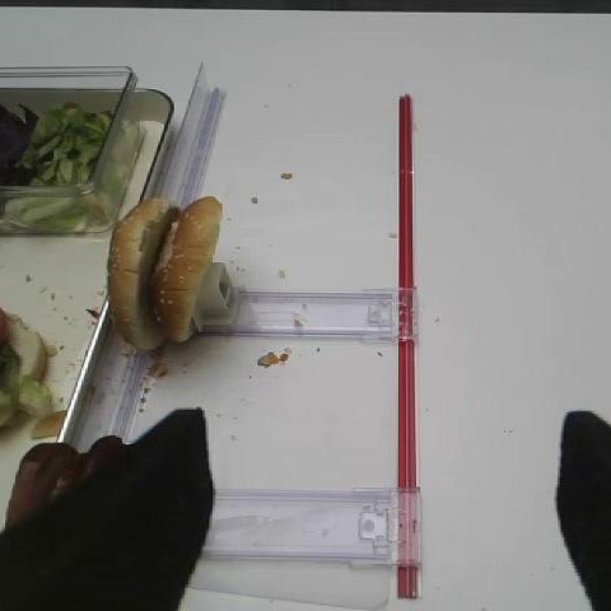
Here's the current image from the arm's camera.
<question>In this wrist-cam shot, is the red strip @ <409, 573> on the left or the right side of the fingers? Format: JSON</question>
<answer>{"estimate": "right"}</answer>
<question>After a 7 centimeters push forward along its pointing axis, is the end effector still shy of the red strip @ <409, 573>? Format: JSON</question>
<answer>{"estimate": true}</answer>
